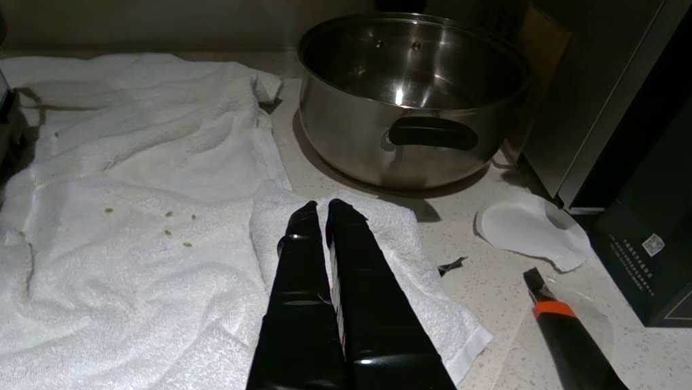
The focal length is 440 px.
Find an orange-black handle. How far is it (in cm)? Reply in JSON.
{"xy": [585, 368], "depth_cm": 31.9}
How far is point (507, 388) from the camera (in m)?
0.322
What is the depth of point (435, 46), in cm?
55.9
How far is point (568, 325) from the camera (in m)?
0.347
